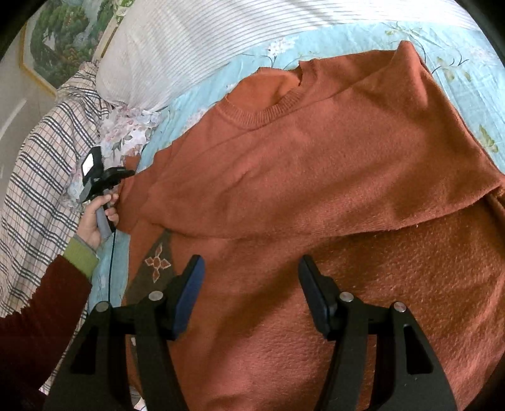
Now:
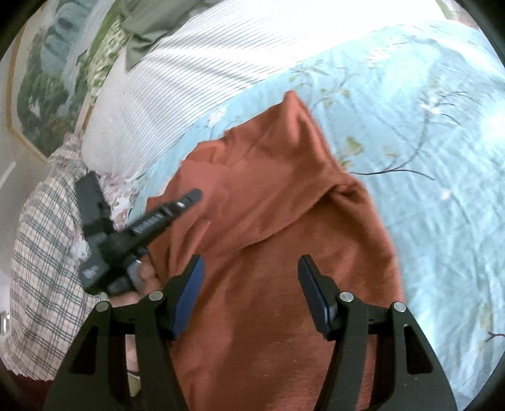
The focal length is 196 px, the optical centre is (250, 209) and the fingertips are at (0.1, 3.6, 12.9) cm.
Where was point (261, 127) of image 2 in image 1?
[360, 69]
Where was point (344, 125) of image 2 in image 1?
[473, 109]
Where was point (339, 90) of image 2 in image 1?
[458, 68]
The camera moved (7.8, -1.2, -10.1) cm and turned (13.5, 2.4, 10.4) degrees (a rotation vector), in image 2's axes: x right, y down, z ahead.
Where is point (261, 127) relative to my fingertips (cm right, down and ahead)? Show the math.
Same point in image 1: (360, 69)
Lens distortion: too large to triangulate
Depth by eye ≈ 30.9 cm
Right of the camera ≈ 1.7 cm
Down from the camera ≈ -13.8 cm
From the fingertips = (right, down, depth) - fingertips = (1.7, -13.8, 30.9) - (0.1, 3.6, 12.9) = (1.6, -17.4, 18.0) cm
Would closing now pinch that exact spot? no
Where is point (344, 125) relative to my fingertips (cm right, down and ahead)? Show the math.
Same point in image 1: (473, 109)
Lens distortion: too large to triangulate
Depth by eye ≈ 19.9 cm
Right of the camera ≈ 11.2 cm
Down from the camera ≈ -10.0 cm
From the fingertips = (right, down, depth) - fingertips = (11.2, -10.0, 19.9) - (0.1, 3.6, 12.9) = (11.1, -13.6, 7.0) cm
Would closing now pinch that exact spot? no
